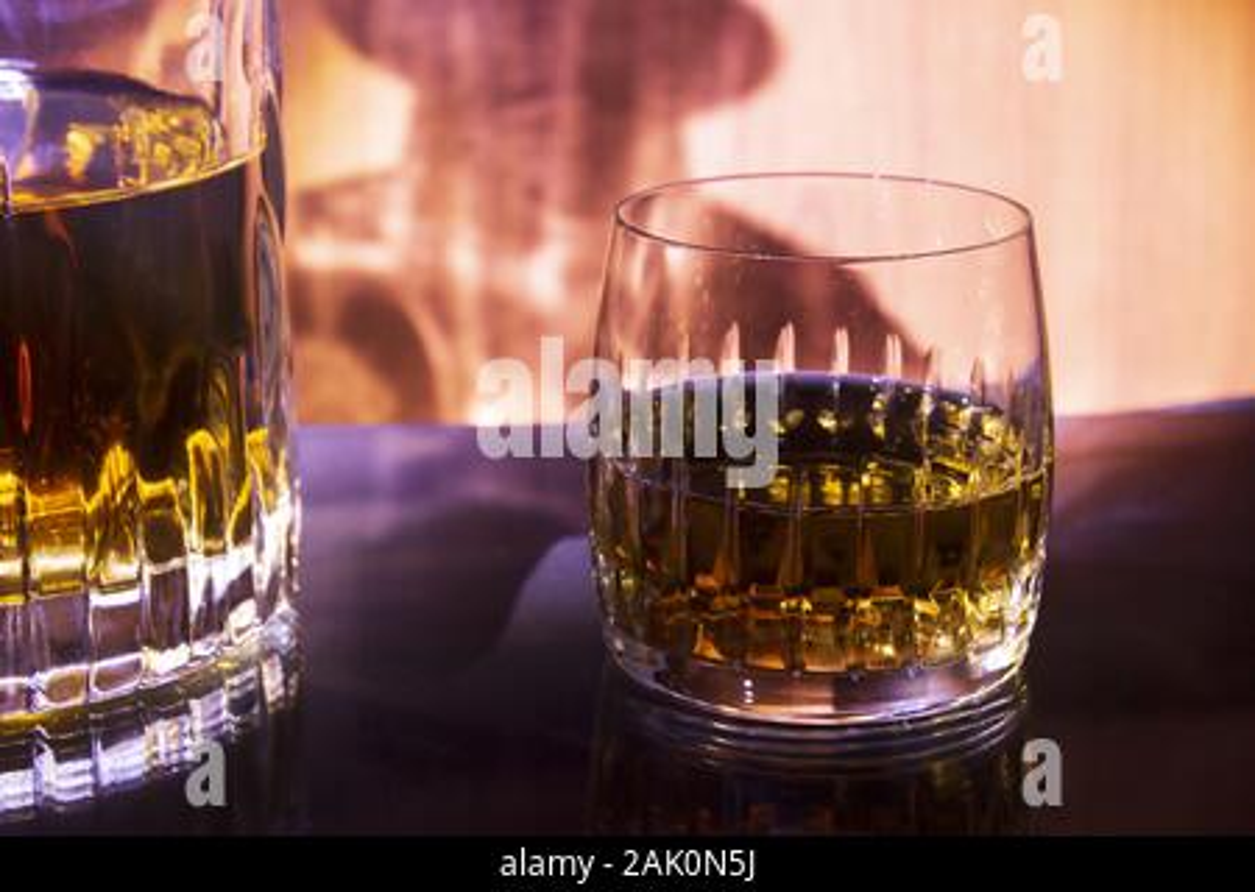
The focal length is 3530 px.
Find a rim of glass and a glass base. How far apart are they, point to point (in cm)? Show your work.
Rim of glass: at (815, 255), depth ≈ 64.3 cm
Glass base: at (821, 687), depth ≈ 63.5 cm
Offset across the image ≈ 7.8 cm
Depth offset = 64.3 − 63.5 = 0.8 cm
Total distance = √(offset across the image² + depth offset²) = √(7.8² + 0.8²) = 7.8 cm
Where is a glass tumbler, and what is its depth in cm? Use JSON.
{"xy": [818, 447], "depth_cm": 64.9}
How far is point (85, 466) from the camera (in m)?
0.64
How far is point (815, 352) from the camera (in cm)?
64.5
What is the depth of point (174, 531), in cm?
65.2
